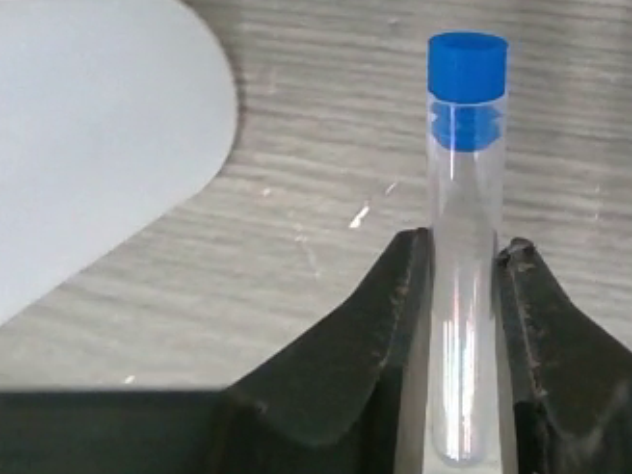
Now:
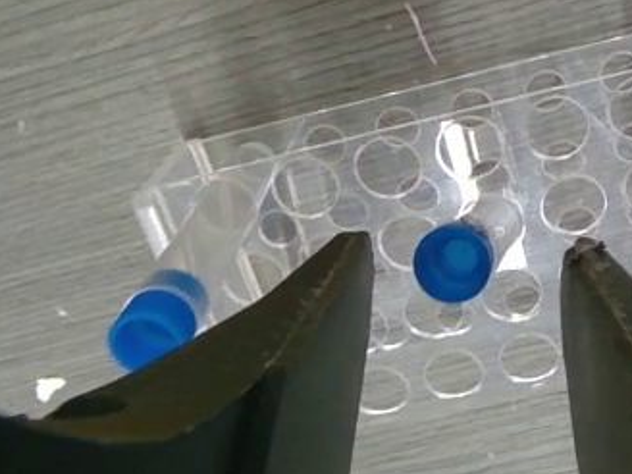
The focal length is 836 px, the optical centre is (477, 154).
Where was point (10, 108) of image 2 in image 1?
out of view
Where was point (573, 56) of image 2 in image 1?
out of view
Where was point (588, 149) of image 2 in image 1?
out of view
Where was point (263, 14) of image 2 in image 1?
out of view
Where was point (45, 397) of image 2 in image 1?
out of view
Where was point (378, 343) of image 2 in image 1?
out of view
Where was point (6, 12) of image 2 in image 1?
out of view
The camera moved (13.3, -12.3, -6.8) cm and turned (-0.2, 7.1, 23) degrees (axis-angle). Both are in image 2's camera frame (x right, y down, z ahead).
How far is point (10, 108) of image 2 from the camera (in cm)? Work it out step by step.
In image 1: out of view, so can't triangulate
Depth by eye ~ 21.1 cm
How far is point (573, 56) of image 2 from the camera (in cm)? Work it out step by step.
In image 1: out of view, so can't triangulate
Depth by eye ~ 20.8 cm
